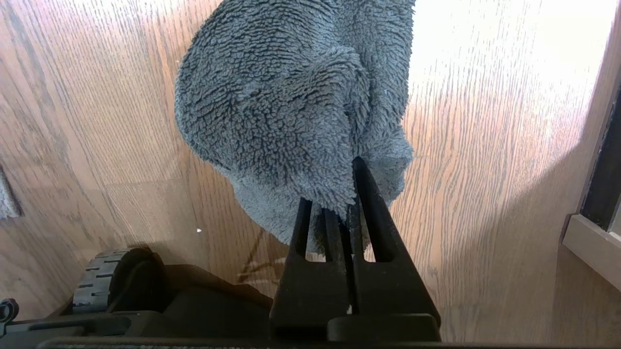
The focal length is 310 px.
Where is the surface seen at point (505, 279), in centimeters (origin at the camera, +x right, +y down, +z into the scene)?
(36.2, 20.2, 56.1)

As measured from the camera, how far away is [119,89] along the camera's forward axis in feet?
1.408

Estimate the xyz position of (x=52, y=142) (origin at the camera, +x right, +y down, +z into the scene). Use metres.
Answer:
(-0.380, -0.040, 0.459)

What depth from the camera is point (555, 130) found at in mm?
450

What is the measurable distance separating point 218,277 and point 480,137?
1.603ft

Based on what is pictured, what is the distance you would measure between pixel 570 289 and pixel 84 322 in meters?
0.789

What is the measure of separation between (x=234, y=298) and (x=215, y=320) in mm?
72

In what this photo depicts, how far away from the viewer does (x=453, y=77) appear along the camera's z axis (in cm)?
42.4

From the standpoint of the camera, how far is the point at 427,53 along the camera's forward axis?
0.412 meters

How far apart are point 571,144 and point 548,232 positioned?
0.159 m

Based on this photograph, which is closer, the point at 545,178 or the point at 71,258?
the point at 545,178

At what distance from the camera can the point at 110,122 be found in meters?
0.447

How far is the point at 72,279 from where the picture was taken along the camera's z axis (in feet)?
1.836

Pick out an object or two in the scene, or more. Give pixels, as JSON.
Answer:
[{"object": "cloth", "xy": [290, 112]}]

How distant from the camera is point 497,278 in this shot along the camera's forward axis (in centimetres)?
56.0

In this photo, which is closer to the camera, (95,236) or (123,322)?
(123,322)

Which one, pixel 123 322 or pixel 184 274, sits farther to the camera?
pixel 184 274

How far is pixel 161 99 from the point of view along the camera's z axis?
43.4 cm
